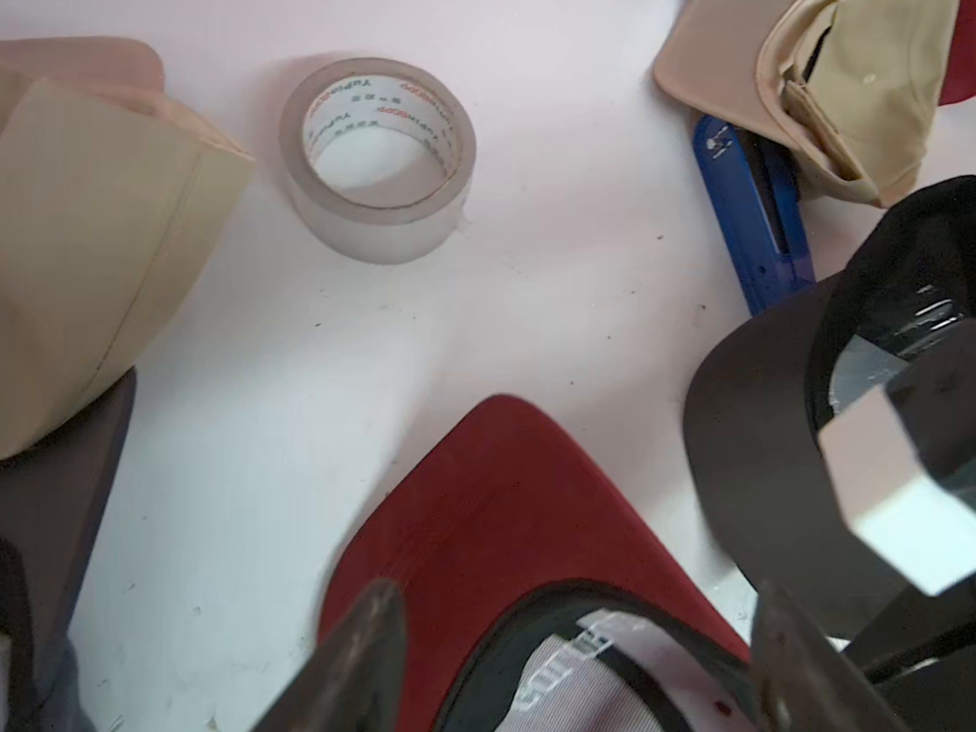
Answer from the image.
what's the real distance the tan cap at [808, 44] to the tape roll at [366, 222]
(A) 64.2 centimetres (B) 33.0 centimetres (C) 124.8 centimetres
(B) 33.0 centimetres
In the real world, how wide is the tape roll?
(A) 9.5 centimetres (B) 19.3 centimetres (C) 4.7 centimetres (D) 39.2 centimetres
(A) 9.5 centimetres
how far away is the tan cap at [808, 44] from the camera in this shot
(A) 83.2 centimetres (B) 42.2 centimetres
(B) 42.2 centimetres
